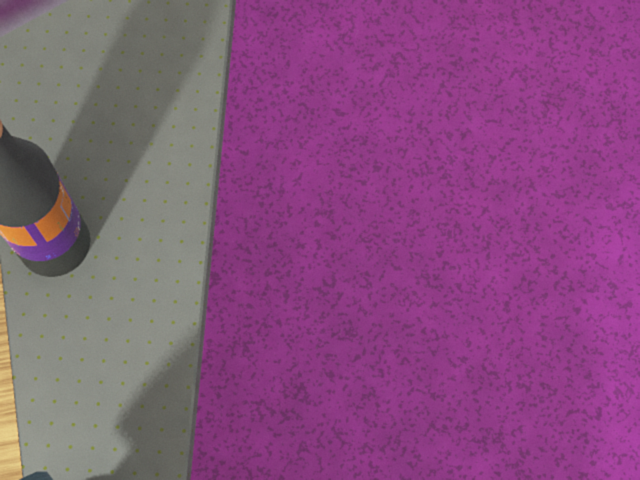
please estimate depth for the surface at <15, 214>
79.6 cm.
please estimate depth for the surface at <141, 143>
96.6 cm.
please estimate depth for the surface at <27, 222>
81.3 cm.
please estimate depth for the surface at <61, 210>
84.1 cm.
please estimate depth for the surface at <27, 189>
78.5 cm.
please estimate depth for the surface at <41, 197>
79.8 cm.
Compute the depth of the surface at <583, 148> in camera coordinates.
184.2 cm.
